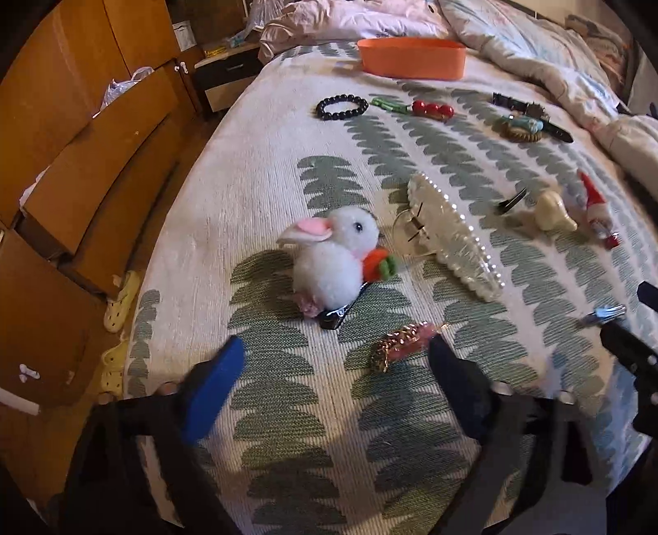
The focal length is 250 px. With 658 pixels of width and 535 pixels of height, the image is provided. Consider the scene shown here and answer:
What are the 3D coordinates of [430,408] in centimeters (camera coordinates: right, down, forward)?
(4.9, 6.9, 10.5)

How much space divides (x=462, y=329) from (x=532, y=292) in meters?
0.065

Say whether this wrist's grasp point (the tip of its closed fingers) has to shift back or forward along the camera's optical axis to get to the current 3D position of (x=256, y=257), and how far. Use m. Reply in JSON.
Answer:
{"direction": "forward", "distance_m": 0.033}

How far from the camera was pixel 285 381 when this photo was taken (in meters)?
0.119

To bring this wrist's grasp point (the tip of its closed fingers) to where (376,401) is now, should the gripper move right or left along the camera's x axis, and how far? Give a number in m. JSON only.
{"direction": "right", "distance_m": 0.022}

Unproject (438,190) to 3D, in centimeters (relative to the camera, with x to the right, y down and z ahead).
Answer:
(7.3, -5.2, 15.4)

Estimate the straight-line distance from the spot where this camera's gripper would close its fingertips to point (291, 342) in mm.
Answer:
21

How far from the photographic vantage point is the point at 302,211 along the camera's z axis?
0.181m

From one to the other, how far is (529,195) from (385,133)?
16.0 cm

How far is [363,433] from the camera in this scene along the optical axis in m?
0.101

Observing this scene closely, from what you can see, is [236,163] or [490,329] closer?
[490,329]

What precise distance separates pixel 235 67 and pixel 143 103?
2.259ft

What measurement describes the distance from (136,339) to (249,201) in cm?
15.0

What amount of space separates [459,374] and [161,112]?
3.757ft

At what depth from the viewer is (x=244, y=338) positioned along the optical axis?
0.134 meters

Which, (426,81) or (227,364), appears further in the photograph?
(426,81)

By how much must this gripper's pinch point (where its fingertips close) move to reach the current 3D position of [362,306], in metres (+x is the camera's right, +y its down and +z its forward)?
(0.018, -0.013, 0.009)

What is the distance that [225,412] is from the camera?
0.355 ft

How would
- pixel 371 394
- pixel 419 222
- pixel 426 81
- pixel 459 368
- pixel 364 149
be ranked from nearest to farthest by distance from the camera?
1. pixel 459 368
2. pixel 371 394
3. pixel 419 222
4. pixel 364 149
5. pixel 426 81

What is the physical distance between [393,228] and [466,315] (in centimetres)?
7.6

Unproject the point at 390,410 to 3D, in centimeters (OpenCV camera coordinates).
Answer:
(2.9, 6.9, 10.6)

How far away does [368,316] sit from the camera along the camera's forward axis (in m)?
0.137

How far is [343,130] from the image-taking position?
244 mm

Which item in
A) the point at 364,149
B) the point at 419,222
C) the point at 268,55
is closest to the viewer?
the point at 419,222

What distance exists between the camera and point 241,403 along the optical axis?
111mm

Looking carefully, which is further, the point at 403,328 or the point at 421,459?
the point at 403,328

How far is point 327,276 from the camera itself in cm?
11.7
